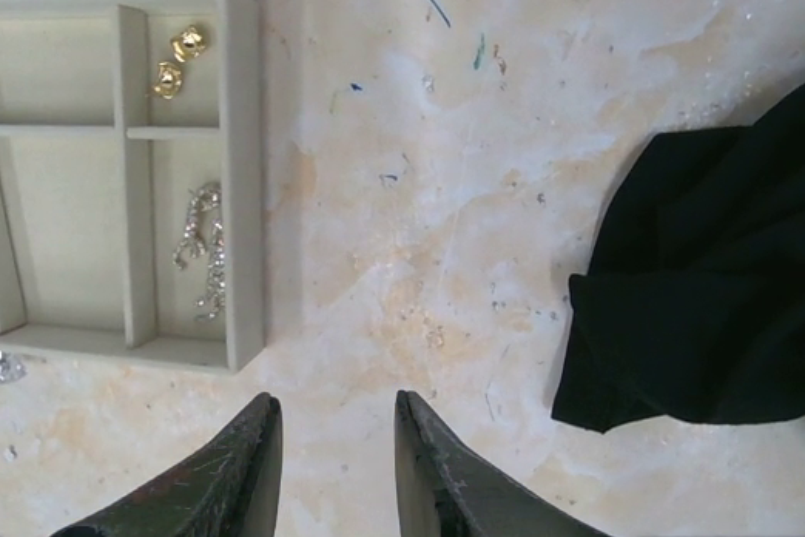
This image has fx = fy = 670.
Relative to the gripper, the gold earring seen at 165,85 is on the left.
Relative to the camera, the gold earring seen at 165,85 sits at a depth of 24.9cm.
